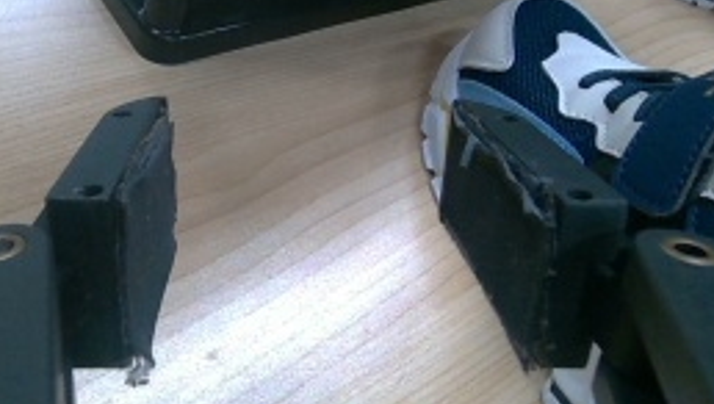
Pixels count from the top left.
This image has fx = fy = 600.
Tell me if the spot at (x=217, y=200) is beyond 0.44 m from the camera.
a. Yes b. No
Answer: b
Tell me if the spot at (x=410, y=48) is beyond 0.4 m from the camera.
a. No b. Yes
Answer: a
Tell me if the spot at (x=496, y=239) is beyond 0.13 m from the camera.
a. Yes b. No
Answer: b
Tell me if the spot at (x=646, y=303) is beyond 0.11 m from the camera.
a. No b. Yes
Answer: a
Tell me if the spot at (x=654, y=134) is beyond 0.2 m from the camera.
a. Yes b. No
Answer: b
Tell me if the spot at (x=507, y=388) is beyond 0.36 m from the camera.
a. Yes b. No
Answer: b
